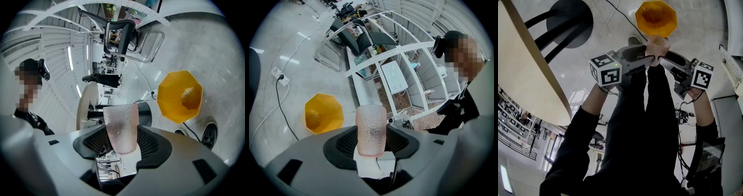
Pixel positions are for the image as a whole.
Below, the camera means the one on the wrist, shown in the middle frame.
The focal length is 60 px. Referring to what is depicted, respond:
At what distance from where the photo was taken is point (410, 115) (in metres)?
1.189

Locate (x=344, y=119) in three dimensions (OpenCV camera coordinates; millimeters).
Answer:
(-354, 298, 686)

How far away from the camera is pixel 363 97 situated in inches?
37.46

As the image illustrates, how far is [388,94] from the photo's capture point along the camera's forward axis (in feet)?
2.473

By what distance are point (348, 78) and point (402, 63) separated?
1054mm

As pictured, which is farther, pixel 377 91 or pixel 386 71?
pixel 377 91

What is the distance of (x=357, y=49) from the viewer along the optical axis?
23.95 inches

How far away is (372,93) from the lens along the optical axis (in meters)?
1.432

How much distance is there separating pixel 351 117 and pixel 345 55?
54.31 inches

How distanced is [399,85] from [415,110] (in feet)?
3.024

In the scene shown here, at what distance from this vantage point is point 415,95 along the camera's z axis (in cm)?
88.2

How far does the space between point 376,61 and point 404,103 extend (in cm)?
109.6

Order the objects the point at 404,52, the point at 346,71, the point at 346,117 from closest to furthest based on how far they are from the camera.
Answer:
the point at 346,117 → the point at 346,71 → the point at 404,52

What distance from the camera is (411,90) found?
3.095 feet

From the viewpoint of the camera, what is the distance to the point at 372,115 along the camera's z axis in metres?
0.107

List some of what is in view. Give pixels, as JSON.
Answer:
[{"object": "cup", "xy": [371, 130]}, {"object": "bin", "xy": [323, 113]}]

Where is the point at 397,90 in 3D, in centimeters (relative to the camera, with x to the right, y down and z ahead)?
(35.5, -8.6, 75.0)

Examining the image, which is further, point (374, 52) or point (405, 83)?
point (374, 52)
